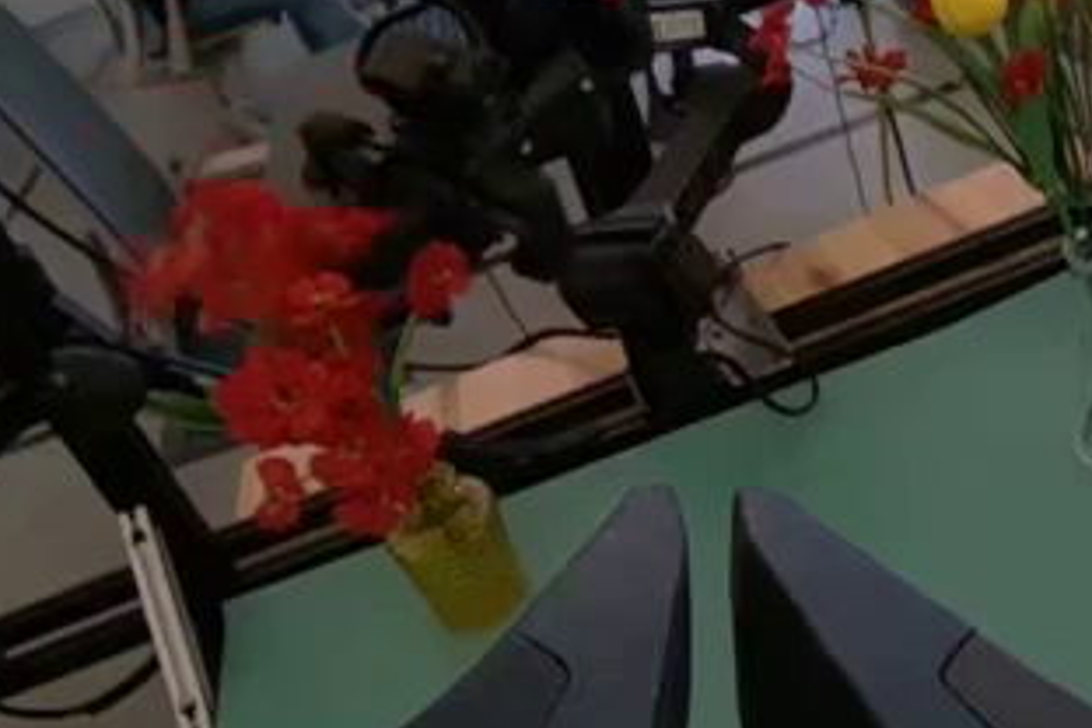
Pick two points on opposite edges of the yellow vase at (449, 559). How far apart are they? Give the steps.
Physical size: about 6.5 cm
Endpoints: (415, 584), (503, 521)
Size in pixels = sqrt((503 - 415)^2 + (584 - 521)^2) = 108 px
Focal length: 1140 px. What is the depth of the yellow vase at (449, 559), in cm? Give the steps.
Depth = focal length * physical size / size in pixels = 1140 * 6.5 / 108 = 68.6 cm
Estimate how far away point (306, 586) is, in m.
0.788
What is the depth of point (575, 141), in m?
0.682
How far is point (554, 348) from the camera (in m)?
0.940
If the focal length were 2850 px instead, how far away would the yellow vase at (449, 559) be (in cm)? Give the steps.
Depth = focal length * physical size / size in pixels = 2850 * 6.5 / 108 = 171.5 cm
